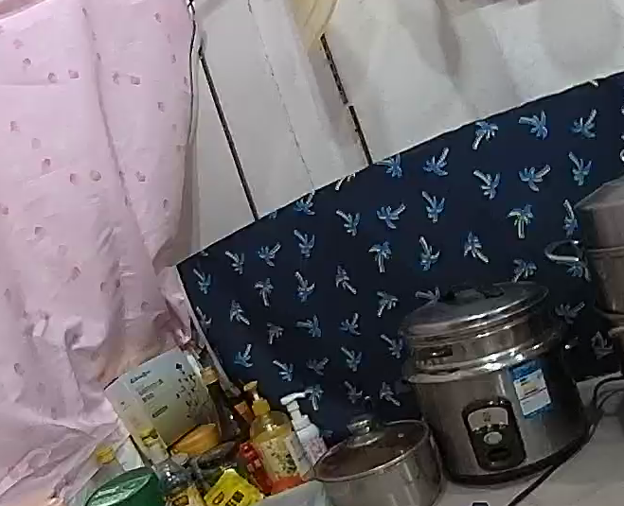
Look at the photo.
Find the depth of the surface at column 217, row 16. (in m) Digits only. 1.289
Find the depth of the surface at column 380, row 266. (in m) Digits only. 1.095
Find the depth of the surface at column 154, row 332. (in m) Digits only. 1.204
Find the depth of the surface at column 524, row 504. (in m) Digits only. 0.684
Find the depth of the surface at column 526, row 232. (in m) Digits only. 0.969
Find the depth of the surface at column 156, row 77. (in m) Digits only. 1.222
